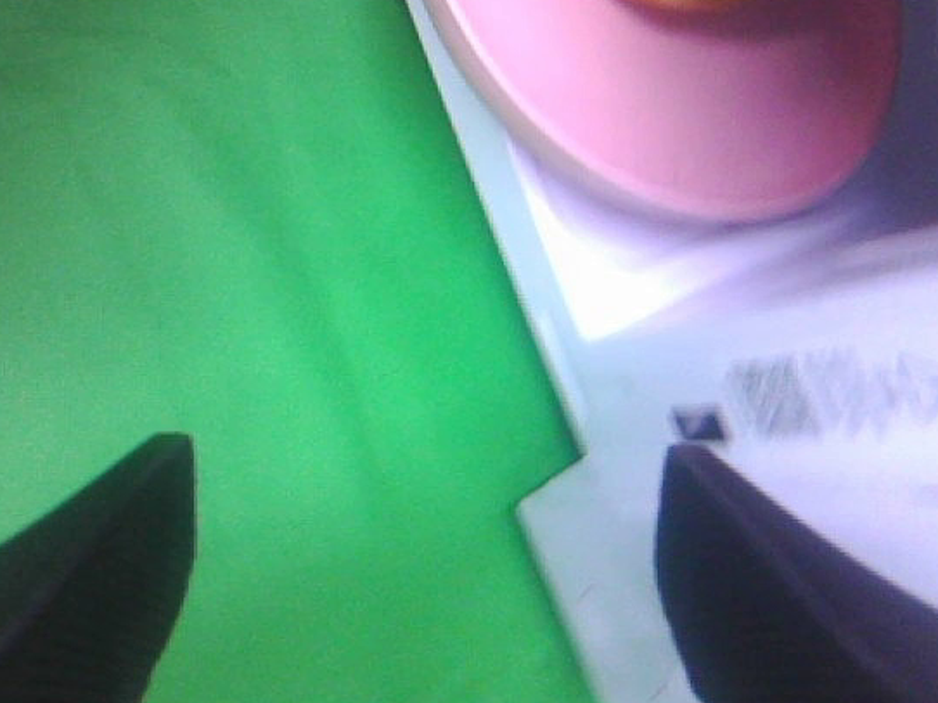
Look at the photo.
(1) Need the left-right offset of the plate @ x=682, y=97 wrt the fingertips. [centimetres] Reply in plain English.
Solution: 9.0 cm to the right or so.
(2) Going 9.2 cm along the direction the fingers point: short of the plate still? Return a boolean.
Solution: true
